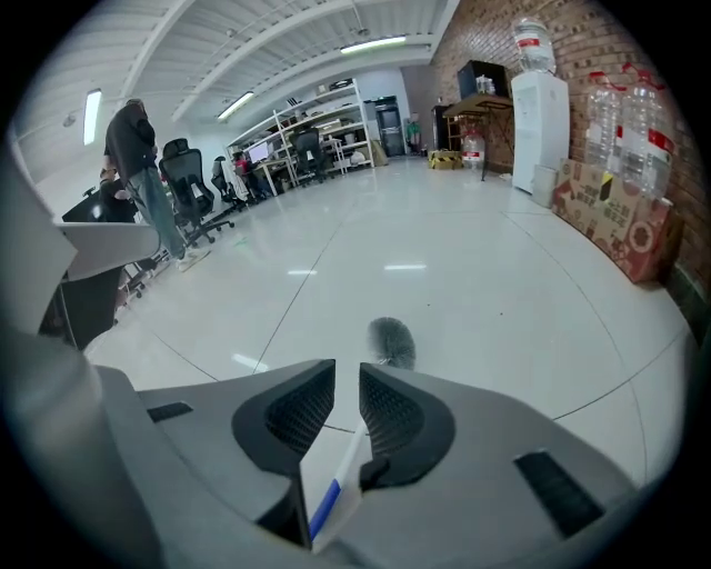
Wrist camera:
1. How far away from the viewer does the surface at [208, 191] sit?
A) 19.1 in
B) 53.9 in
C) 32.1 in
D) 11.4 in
B)
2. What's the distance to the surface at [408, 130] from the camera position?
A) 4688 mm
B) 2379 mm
A)
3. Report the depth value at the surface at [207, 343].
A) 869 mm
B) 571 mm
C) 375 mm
C)
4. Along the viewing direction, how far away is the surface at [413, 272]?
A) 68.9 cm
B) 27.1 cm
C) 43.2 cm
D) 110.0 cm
C)
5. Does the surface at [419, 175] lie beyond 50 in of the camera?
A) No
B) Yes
B)
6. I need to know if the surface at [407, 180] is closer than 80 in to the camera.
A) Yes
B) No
A)
